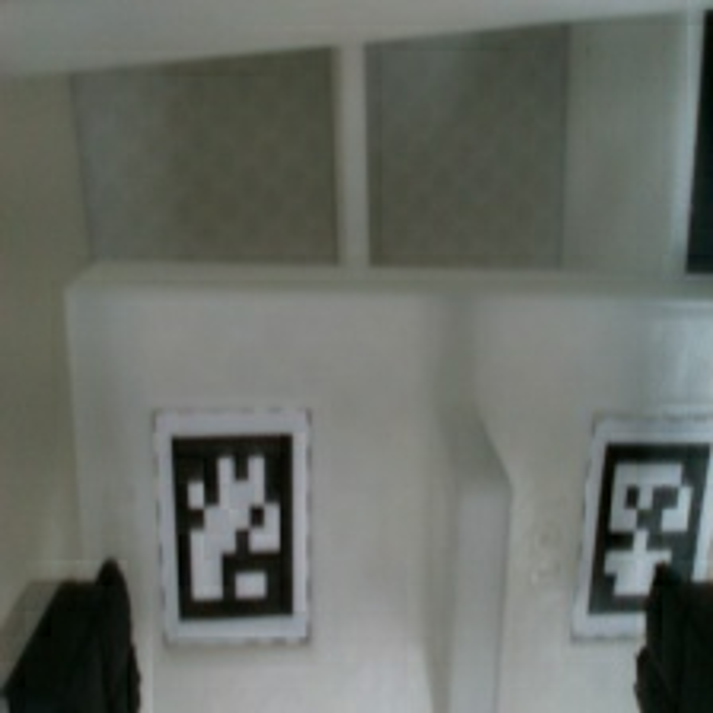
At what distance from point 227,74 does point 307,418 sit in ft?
0.207

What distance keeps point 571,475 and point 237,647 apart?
0.206ft

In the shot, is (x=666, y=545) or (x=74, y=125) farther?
(x=74, y=125)

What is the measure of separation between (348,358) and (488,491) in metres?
0.026

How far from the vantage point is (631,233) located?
0.351ft

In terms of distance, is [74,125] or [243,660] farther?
[74,125]

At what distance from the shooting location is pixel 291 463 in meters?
0.087

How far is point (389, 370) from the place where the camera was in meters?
0.085

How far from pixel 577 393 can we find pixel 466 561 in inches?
1.19

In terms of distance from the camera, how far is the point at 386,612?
0.301 feet

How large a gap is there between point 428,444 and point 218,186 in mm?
70

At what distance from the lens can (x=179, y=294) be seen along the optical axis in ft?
0.266

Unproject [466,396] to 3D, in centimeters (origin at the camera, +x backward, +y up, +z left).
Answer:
(-8.6, -0.4, -1.8)

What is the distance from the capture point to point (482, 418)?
0.087m

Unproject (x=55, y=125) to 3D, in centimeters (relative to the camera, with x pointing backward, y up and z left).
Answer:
(-11.3, 2.8, 6.8)

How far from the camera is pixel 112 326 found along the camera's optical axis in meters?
0.081

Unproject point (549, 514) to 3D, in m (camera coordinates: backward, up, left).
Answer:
(-0.091, -0.017, -0.034)

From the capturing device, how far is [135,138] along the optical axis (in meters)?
0.123

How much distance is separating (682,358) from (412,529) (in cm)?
5.0

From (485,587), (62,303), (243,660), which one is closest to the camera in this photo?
(485,587)

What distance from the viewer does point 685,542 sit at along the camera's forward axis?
95 mm

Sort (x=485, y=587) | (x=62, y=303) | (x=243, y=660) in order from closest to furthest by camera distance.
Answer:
(x=485, y=587), (x=243, y=660), (x=62, y=303)
